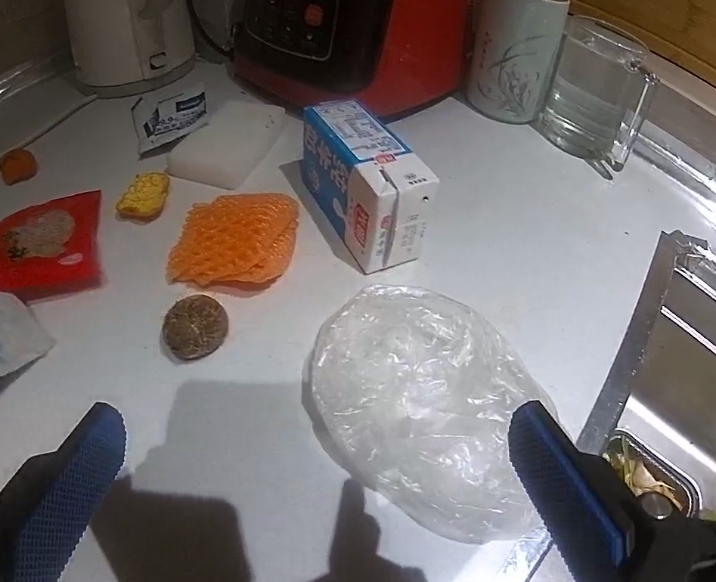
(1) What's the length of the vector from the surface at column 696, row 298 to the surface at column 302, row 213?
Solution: Roughly 37.6cm.
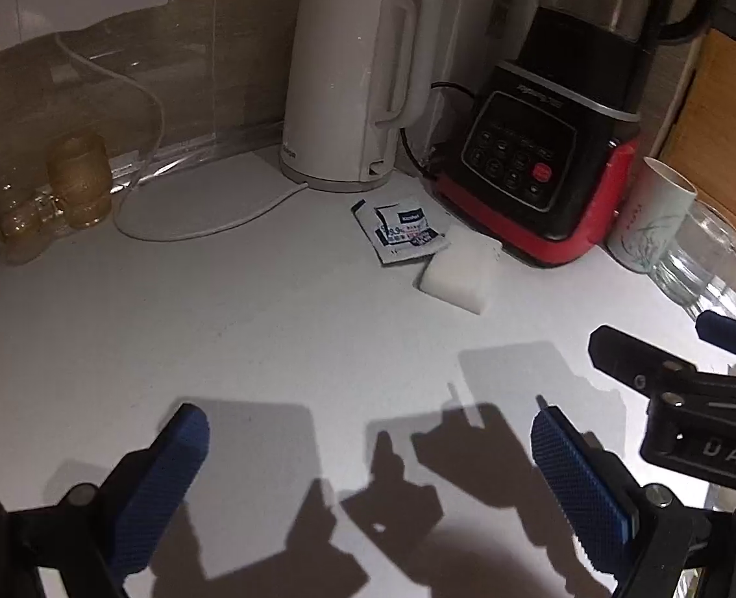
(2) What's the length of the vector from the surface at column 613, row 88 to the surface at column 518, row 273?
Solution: Roughly 23.0cm.
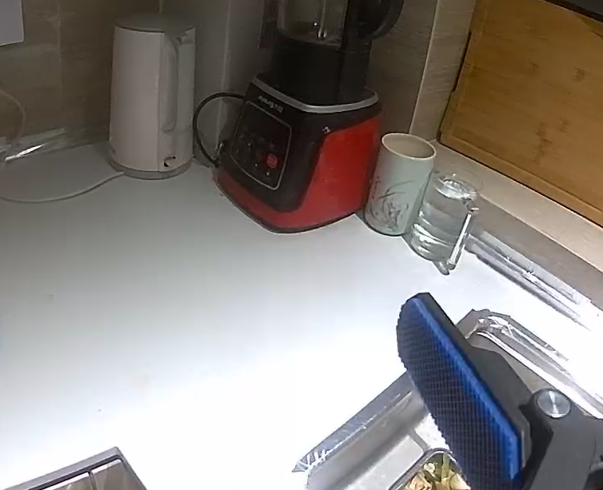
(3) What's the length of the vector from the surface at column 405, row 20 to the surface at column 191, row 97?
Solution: Roughly 36.8cm.
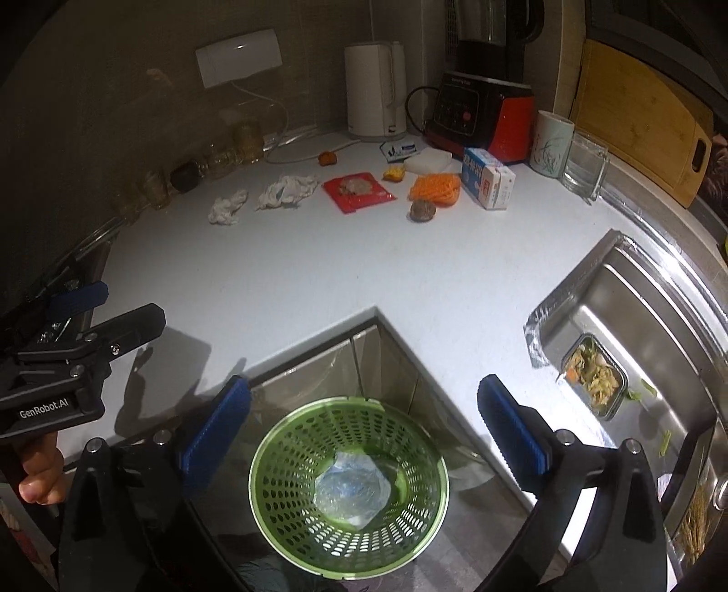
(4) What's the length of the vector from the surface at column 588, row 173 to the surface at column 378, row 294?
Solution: Roughly 52.5cm.
